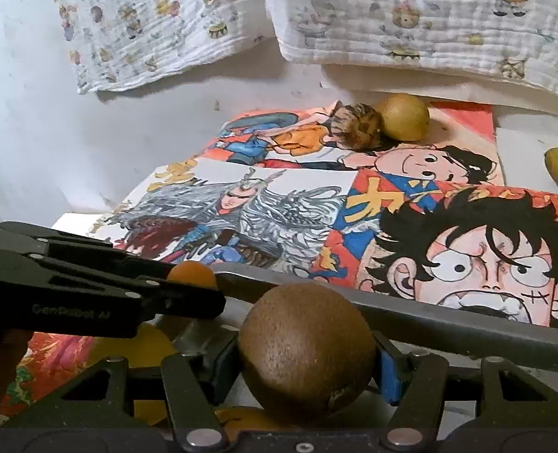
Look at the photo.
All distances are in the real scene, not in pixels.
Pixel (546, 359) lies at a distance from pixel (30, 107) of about 124.7 cm.
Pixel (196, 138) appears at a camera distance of 60.9 cm.
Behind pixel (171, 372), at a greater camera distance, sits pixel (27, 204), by 131.6 cm.
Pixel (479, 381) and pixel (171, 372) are 8.2 cm apart.
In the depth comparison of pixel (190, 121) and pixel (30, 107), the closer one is pixel (190, 121).
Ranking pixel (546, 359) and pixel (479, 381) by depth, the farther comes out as pixel (546, 359).
